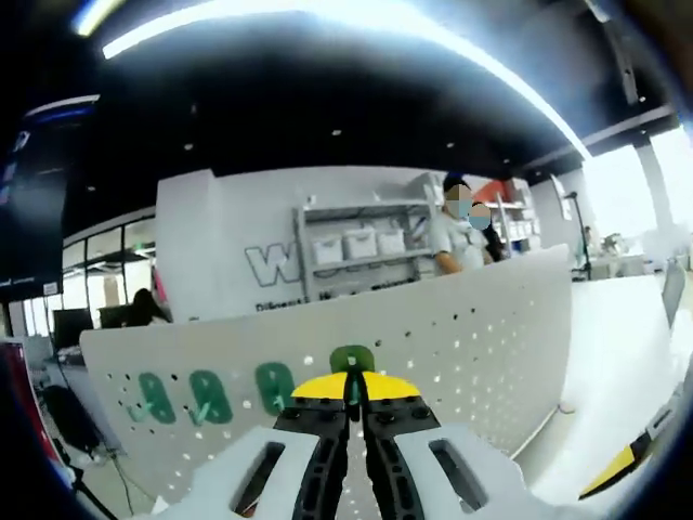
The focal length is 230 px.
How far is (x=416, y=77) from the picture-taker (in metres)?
1.53

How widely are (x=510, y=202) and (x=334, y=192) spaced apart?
3631 millimetres

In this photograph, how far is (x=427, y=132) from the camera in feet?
7.67

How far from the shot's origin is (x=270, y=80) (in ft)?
4.40

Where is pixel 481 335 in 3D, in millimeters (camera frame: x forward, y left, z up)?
(196, -130, -70)

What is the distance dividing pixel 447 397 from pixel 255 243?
2.55 meters

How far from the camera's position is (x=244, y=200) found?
2.41 metres

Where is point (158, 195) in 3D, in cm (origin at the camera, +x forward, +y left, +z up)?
(193.6, 230.6, 83.1)

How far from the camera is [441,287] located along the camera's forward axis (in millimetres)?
183

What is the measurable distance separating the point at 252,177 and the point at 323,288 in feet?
5.21

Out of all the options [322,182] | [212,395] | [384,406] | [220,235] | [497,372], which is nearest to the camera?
[384,406]

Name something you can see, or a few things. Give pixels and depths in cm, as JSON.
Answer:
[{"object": "white pegboard", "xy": [455, 336], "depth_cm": 18.5}]

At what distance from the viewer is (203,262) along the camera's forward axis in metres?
2.08

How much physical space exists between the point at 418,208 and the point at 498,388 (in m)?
2.72

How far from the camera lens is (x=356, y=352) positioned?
0.386ft

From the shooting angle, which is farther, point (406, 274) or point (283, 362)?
point (406, 274)

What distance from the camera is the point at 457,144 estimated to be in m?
2.62

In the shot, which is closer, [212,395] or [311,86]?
[212,395]
